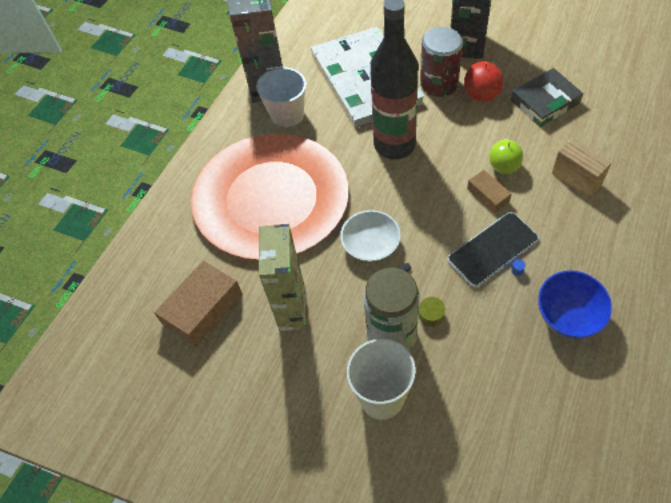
Query: What's the distance to the jar @ (392, 307) from the camera position?
Result: 85.6 centimetres
Query: Estimate the distance from the camera to the bottle @ (394, 87).
Result: 102.0 centimetres
Query: How far off is the spot at (208, 198) from whoever took this picture?
Result: 114.1 centimetres
Query: how far away is the phone @ (492, 250) from the bowl @ (370, 235)
Result: 20.1 centimetres
Query: Please tell me the depth of the phone @ (492, 250) as seen from the camera.
Result: 104.9 centimetres
